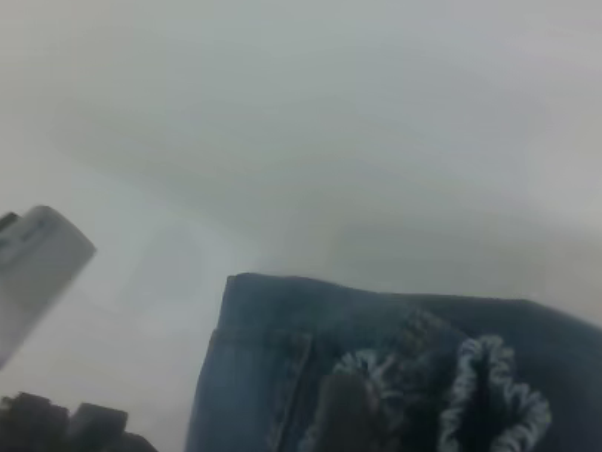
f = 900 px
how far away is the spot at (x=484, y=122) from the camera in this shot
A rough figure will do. 19 inches
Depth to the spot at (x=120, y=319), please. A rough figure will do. 22 inches
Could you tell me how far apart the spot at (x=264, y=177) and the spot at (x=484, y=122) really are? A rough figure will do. 5 inches
